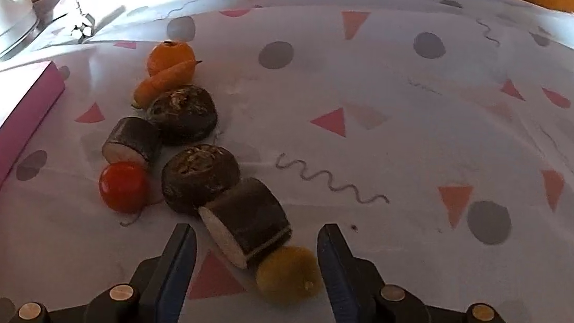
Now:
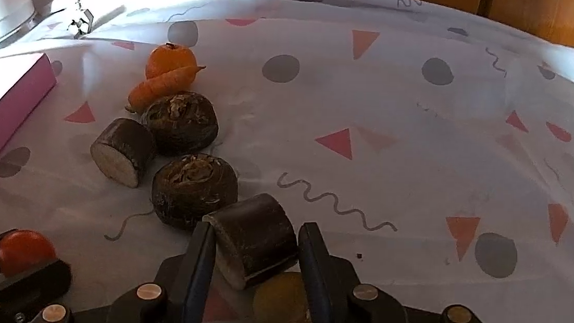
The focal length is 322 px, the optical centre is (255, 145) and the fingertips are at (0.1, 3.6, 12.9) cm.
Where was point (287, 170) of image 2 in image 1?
[284, 151]
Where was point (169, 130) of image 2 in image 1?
[172, 122]
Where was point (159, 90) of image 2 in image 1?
[161, 86]
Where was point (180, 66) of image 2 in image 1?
[179, 62]
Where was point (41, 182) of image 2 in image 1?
[59, 181]
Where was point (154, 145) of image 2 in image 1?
[161, 137]
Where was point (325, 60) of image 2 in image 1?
[318, 43]
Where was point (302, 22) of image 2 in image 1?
[294, 8]
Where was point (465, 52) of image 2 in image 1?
[457, 24]
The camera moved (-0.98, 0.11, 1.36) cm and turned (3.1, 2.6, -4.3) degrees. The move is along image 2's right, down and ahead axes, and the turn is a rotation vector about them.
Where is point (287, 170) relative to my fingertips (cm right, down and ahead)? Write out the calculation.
Same point in image 1: (284, 151)
Lens distortion: small
With the camera's turn undone = (284, 151) rotated by (-3.1, -2.6, 4.3) degrees = (268, 170)
Parallax in x = 268 - 287 = -19 px
Pixels from centre = 268 - 255 = 13 px
Depth = (focal length * move right - pixels from centre * move ahead) / parallax = (322 * (-0.98) - 13 * 1.36) / (-19) = (-315.56 - 17.68) / (-19) = -333.24 / (-19) = 17.5 cm
Right of the camera = (x - centre x) * depth / focal length = (287 - 255) * 17.5 / 322 = 1.7 cm
Down from the camera = (y - centre y) * depth / focal length = (170 - 145) * 17.5 / 322 = 1.4 cm
Offset = (right, down, depth) - fingertips = (1.7, 1.4, 17.5) - (0.1, 3.6, 12.9) = (1.6, -2.2, 4.6) cm
Between the fingers? no
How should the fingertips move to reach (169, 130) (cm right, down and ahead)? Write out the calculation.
Same point in image 1: (172, 122)
Lens distortion: small
With the camera's turn undone = (172, 122) rotated by (-3.1, -2.6, 4.3) degrees = (158, 133)
Parallax in x = 158 - 169 = -11 px
Pixels from centre = 158 - 255 = -97 px
Depth = (focal length * move right - pixels from centre * move ahead) / parallax = (322 * (-0.98) - (-97) * 1.36) / (-11) = (-315.56 - (-131.92)) / (-11) = -183.64 / (-11) = 16.7 cm
Right of the camera = (x - centre x) * depth / focal length = (169 - 255) * 16.7 / 322 = -4.5 cm
Down from the camera = (y - centre y) * depth / focal length = (130 - 145) * 16.7 / 322 = -0.8 cm
Offset = (right, down, depth) - fingertips = (-4.5, -0.8, 16.7) - (0.1, 3.6, 12.9) = (-4.6, -4.4, 3.8) cm
Between the fingers? no
